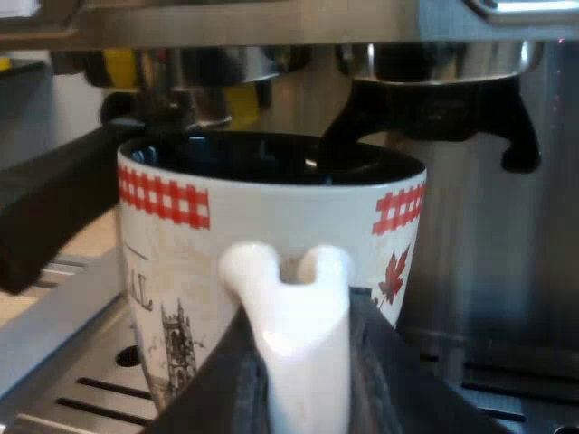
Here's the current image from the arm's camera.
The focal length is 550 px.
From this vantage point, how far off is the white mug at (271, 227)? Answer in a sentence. Looking through the camera, the white mug at (271, 227) is about 4.6 inches away.
